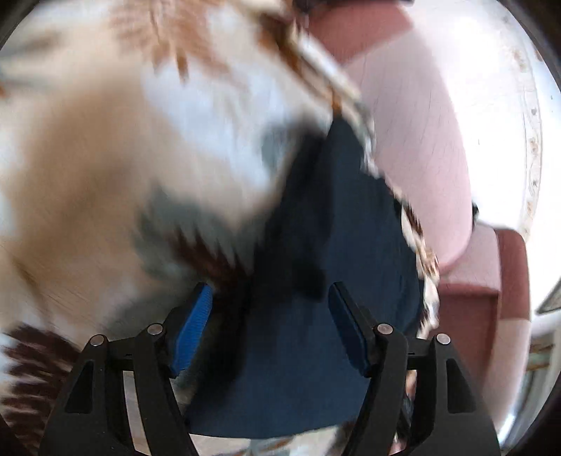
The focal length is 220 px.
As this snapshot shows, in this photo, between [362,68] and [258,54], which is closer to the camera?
[258,54]

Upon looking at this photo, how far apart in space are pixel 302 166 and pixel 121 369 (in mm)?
170

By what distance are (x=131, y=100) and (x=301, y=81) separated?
0.176 meters

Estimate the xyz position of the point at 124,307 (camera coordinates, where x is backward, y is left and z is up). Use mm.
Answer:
(-69, 60, -30)

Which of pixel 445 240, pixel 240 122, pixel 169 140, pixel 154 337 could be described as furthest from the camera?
pixel 445 240

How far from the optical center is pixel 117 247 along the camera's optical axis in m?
0.070

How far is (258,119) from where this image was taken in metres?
0.135

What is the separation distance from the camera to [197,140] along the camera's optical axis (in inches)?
4.00

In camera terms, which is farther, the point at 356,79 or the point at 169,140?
the point at 356,79

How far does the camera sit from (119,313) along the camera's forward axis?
0.066 metres

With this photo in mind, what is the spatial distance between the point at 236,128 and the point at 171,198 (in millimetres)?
62

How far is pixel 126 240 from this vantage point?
0.240ft

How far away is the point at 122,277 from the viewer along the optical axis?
7.0 centimetres

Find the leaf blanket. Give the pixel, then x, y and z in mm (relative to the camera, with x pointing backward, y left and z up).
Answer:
(105, 158), at (-68, 71, 31)

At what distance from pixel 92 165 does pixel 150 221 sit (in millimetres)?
37

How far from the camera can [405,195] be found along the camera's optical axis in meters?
0.409

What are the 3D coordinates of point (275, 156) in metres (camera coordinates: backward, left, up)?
(-0.142, -0.002, 0.051)

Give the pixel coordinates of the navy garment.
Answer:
(332, 228)

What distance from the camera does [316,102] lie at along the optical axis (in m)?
0.201
